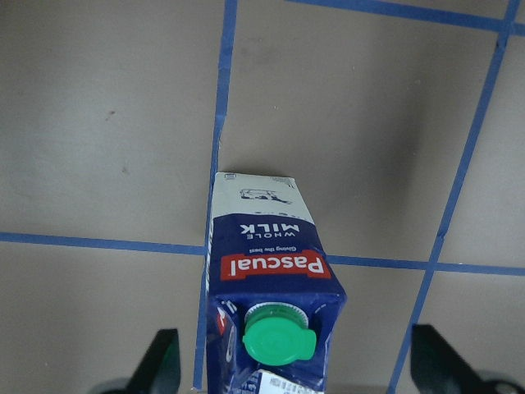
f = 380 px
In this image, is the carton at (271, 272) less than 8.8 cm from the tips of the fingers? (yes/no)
yes
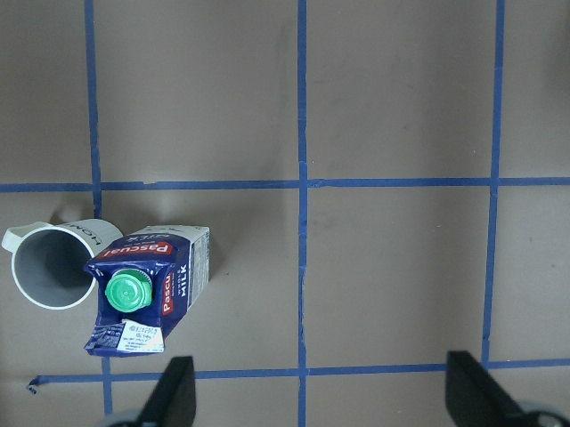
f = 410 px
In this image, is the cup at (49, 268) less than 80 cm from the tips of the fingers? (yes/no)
yes
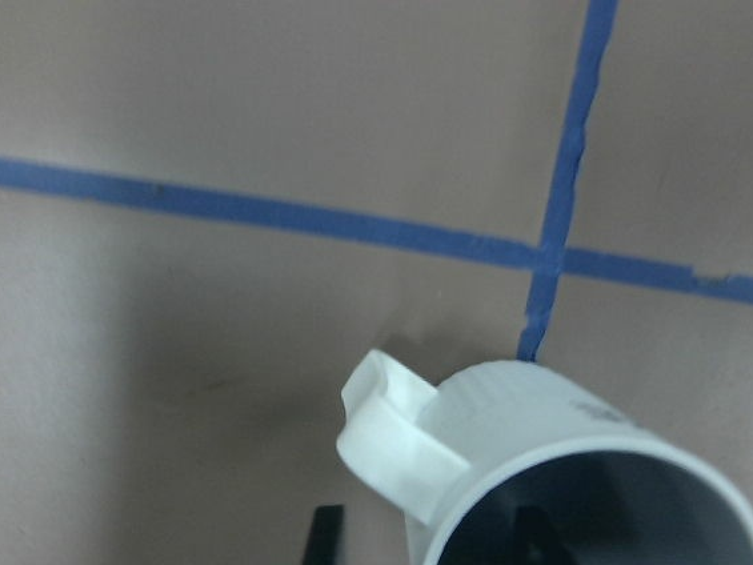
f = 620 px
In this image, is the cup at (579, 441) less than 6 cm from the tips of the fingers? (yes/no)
yes
